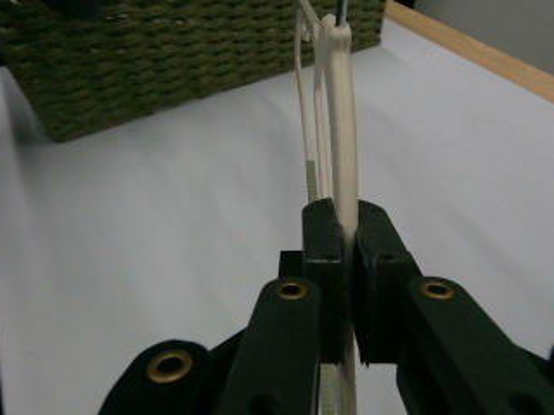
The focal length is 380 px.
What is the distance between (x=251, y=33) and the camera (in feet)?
1.195

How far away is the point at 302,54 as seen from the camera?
405mm

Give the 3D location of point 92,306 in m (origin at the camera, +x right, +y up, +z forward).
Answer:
(-0.110, -0.060, 0.234)

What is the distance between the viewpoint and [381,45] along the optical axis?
448mm

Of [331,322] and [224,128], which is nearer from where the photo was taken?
[331,322]

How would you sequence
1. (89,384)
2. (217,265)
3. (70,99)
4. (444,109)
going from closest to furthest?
(89,384) → (217,265) → (70,99) → (444,109)

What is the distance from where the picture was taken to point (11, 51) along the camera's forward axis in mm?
287

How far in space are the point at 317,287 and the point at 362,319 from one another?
1.8 cm

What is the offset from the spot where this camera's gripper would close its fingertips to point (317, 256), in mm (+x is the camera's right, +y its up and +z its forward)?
(-9, -2, -30)

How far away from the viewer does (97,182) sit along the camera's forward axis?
1.011 feet

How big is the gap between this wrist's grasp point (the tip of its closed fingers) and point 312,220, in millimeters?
16

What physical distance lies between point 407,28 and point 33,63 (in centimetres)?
44.7

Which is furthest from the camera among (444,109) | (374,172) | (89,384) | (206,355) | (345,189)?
(444,109)

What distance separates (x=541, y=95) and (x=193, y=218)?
402mm

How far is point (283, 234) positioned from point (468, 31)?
4.792 feet

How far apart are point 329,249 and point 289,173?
0.735 feet

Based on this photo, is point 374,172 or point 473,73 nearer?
point 374,172

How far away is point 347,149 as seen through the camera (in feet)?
0.299

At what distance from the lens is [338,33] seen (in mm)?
89

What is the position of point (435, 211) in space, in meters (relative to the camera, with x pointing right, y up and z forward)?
(0.118, -0.003, 0.269)

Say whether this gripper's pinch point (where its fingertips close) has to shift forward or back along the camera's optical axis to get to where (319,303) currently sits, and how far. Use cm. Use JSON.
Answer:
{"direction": "back", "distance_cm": 4.1}

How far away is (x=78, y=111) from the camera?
13.15 inches

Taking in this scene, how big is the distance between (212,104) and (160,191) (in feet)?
0.395

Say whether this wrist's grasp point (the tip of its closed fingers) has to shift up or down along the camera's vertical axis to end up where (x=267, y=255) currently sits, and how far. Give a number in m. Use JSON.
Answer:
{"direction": "down", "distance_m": 0.023}

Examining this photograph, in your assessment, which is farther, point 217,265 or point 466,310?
point 217,265

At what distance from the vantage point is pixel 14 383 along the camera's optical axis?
0.678 ft

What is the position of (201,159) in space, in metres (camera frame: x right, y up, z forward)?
(-0.062, 0.040, 0.321)
